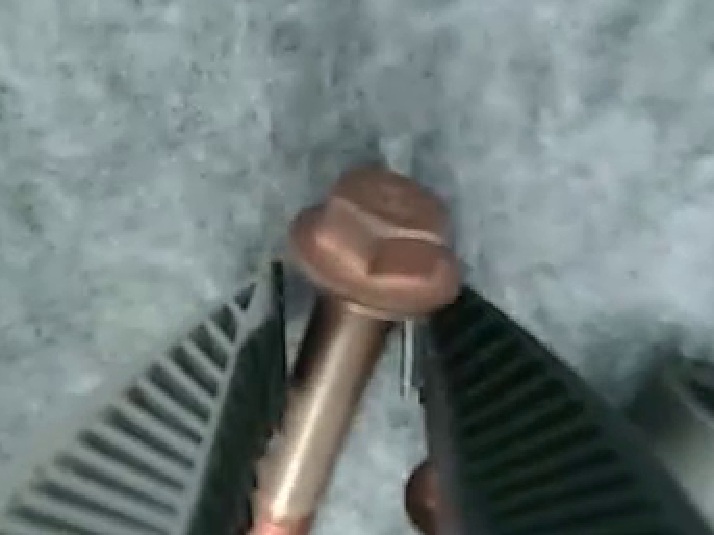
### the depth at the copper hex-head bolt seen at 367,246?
I'd say 10 cm.

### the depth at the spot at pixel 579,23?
I'd say 10 cm.

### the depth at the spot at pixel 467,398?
I'd say 10 cm.

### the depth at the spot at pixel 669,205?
I'd say 11 cm.

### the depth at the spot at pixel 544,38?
I'd say 10 cm.

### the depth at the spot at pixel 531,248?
I'd say 12 cm.

